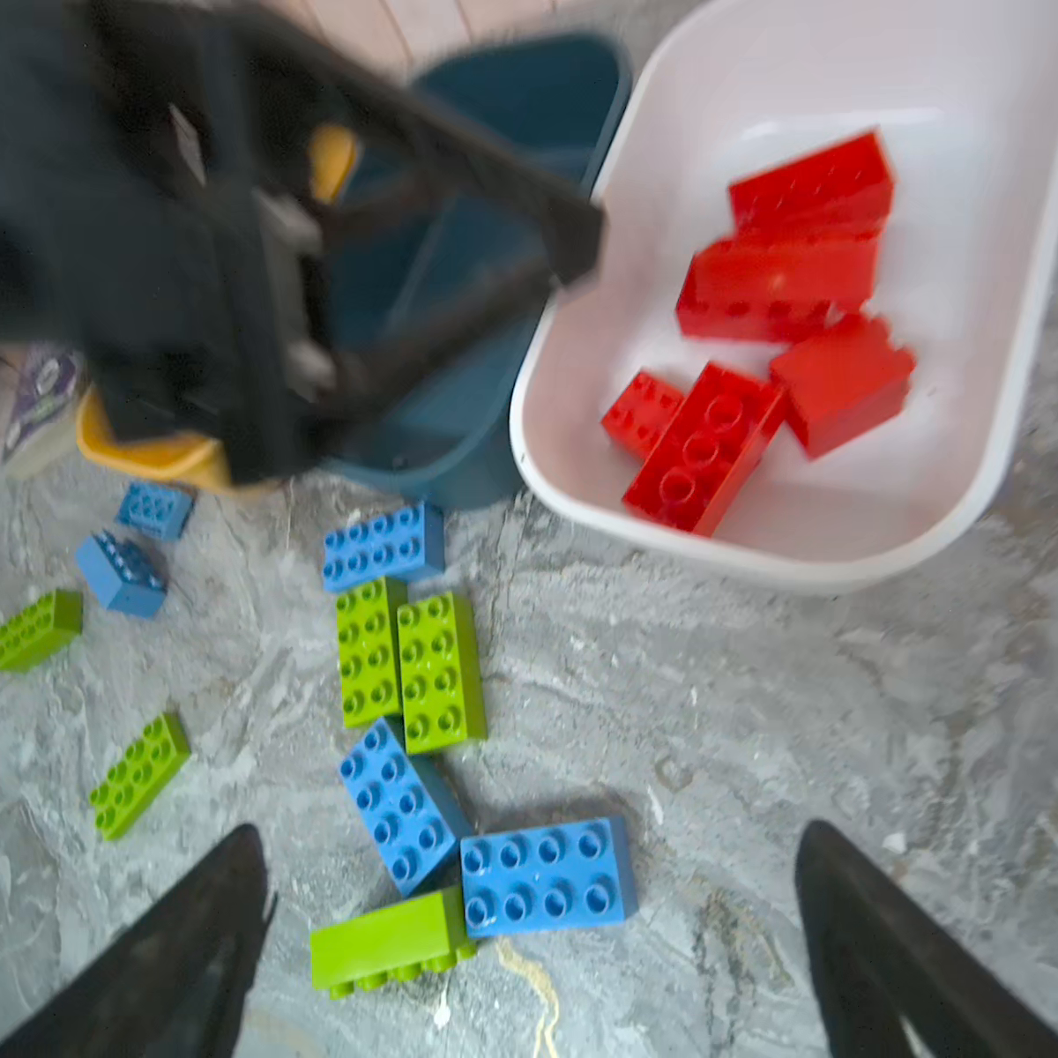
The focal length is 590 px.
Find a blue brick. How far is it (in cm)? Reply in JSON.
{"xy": [548, 875], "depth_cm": 22.0}
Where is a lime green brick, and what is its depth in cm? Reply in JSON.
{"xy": [407, 938], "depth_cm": 22.1}
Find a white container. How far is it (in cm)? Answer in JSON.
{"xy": [972, 78], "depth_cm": 24.9}
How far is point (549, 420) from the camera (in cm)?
25.1
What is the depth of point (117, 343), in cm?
9.8
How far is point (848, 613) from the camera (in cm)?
22.4
